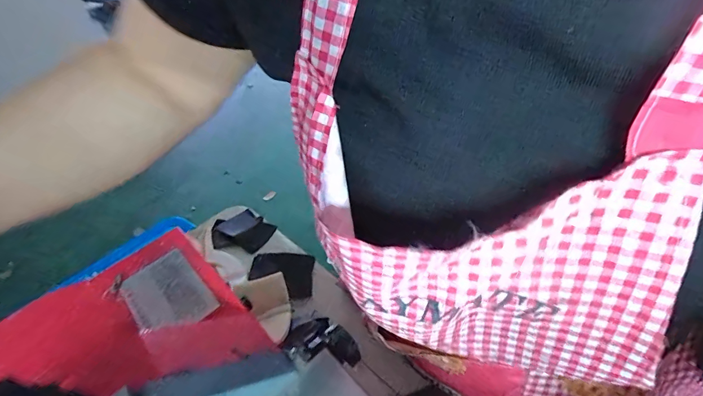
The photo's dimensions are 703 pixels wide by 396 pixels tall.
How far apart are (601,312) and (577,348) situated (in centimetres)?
3.6

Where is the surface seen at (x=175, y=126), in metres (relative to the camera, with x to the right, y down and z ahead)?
(-0.171, -0.069, 0.359)

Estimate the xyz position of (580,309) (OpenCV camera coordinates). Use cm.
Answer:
(11.4, 5.5, 19.9)

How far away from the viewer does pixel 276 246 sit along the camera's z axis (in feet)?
2.085

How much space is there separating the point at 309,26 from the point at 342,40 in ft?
0.067

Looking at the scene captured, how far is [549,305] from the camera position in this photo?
201mm

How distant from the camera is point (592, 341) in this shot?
211mm

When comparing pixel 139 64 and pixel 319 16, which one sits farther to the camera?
pixel 139 64

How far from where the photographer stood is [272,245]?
2.097 feet

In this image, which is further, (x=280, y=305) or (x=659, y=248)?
(x=280, y=305)

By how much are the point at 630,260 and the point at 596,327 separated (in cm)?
5.0

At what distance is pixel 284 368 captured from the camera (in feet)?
0.924

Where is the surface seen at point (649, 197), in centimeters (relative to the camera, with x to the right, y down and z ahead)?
(11.7, -0.1, 15.8)

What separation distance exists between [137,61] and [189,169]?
15.00 inches

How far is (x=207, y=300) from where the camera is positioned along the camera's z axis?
0.344 metres

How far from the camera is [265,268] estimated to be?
0.595 meters

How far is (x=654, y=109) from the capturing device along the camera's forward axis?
14.3 centimetres

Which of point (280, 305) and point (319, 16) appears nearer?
point (319, 16)

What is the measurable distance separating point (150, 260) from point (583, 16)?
405mm

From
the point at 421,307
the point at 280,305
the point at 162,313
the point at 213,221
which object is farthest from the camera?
the point at 213,221

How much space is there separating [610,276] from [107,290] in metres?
0.403

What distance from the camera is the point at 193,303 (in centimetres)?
34.5

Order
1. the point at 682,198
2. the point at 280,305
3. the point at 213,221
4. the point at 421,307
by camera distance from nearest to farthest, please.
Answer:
the point at 682,198, the point at 421,307, the point at 280,305, the point at 213,221
